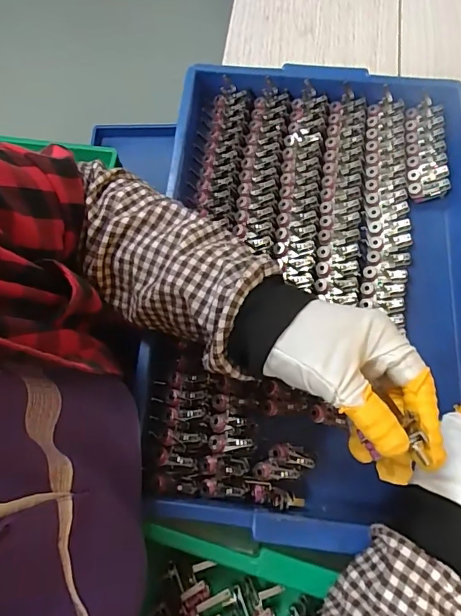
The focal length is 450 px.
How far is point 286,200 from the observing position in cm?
42.7

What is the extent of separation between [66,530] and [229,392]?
16.9 centimetres

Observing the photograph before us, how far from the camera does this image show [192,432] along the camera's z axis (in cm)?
37.1

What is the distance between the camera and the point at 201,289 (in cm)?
29.5

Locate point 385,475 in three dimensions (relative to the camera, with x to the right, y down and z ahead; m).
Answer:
(0.088, 0.094, 0.271)

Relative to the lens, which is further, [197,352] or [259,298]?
[197,352]

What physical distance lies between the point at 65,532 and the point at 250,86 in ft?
1.40

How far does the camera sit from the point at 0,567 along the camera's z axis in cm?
19.4

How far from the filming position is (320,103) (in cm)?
45.4

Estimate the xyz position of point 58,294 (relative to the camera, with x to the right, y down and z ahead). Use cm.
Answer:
(-10.8, -0.9, 27.5)

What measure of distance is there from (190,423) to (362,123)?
341 millimetres

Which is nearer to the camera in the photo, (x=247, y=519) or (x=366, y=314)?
(x=366, y=314)

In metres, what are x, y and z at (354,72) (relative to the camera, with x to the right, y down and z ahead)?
(0.128, -0.244, 0.444)

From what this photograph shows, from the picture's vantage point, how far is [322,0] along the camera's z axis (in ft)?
1.75

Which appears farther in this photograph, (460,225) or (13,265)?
(460,225)

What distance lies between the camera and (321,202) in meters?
0.43

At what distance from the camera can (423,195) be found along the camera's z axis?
1.438 ft

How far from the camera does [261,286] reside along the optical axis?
0.919 feet

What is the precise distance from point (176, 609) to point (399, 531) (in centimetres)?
17.3

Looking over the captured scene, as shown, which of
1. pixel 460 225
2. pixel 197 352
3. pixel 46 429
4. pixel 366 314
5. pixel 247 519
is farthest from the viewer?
pixel 460 225

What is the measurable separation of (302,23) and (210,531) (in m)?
0.54

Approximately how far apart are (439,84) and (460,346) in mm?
266

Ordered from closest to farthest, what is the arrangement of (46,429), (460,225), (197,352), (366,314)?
(46,429) < (366,314) < (197,352) < (460,225)
